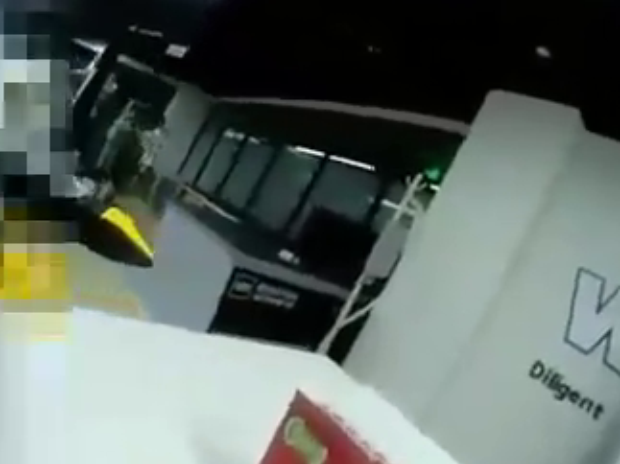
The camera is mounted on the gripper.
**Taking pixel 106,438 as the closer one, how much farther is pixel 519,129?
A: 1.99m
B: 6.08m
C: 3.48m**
A

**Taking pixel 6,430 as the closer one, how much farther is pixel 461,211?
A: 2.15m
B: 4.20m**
A

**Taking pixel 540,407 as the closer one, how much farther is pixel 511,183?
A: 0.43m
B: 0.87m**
A

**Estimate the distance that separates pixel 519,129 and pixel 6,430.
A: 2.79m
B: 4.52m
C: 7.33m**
A

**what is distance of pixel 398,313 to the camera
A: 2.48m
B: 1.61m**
A

